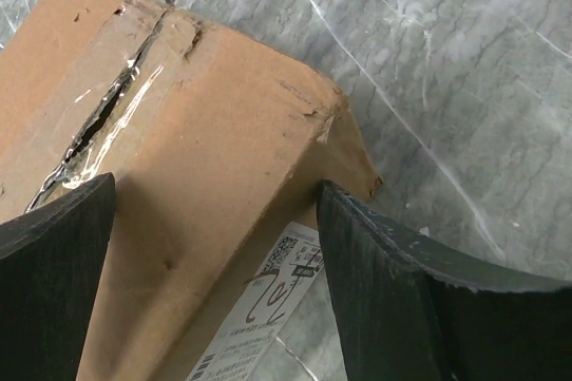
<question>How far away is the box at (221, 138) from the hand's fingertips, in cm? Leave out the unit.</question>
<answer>2.5</answer>
